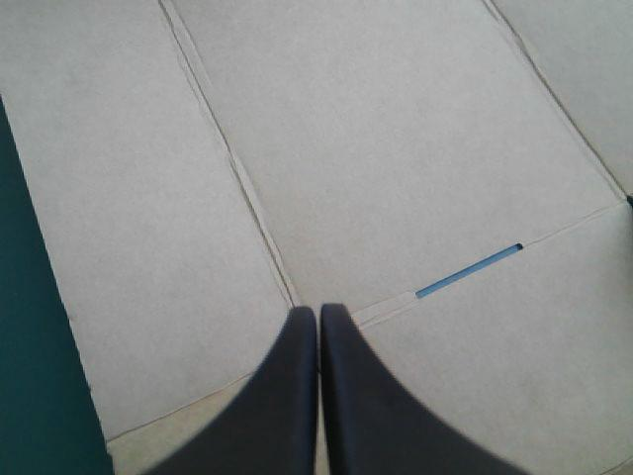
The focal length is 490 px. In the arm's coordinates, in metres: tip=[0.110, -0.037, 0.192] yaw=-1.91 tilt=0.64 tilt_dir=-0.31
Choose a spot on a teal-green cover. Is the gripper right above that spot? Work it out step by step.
Teal-green cover: at (51, 434)
Where the gripper would land: (322, 347)
Error right in the picture ≈ -0.133 m
Error up in the picture ≈ -0.036 m
Picture right, in the arm's axes = (cos(yaw), sin(yaw)) = (cos(-1.91), sin(-1.91)) = (-0.333, -0.943)
Picture up, in the arm's axes = (-sin(yaw), cos(yaw)) = (0.943, -0.333)
Move = error right × picture right + error up × picture up = -0.133 × (-0.333, -0.943) + (-0.036) × (0.943, -0.333) = (0.010, 0.137) m
New position = tip + move = (0.110, -0.037) + (0.010, 0.137) = (0.120, 0.100) m
Length of the move = √(0.010² + 0.137²) = 0.137 m
Lined up (within 0.02 m)? 0.137 ≥ 0.02, so no
